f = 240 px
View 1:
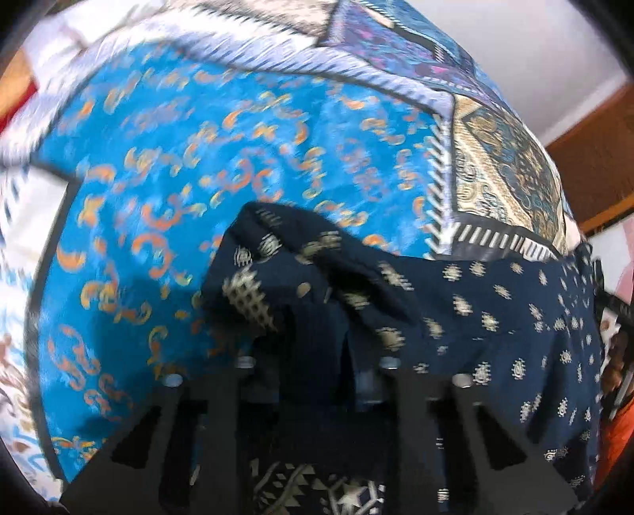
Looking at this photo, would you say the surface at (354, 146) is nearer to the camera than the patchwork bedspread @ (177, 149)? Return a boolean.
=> false
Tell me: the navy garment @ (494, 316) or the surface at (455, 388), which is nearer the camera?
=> surface at (455, 388)
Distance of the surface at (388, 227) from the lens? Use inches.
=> 5.9
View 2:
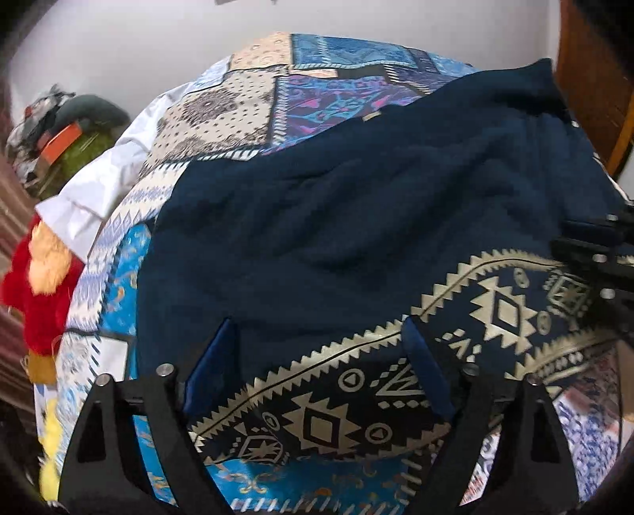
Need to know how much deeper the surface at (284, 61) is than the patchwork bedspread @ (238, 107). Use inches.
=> 2.1
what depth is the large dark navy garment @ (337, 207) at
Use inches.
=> 5.6
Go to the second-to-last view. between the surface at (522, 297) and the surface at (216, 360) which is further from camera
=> surface at (522, 297)
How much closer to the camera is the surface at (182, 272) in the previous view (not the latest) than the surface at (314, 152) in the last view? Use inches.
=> 2.4
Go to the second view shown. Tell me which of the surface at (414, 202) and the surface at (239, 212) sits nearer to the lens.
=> surface at (414, 202)
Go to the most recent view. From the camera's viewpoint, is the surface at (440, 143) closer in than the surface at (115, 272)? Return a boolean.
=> true
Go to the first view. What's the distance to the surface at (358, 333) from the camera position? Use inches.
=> 4.1
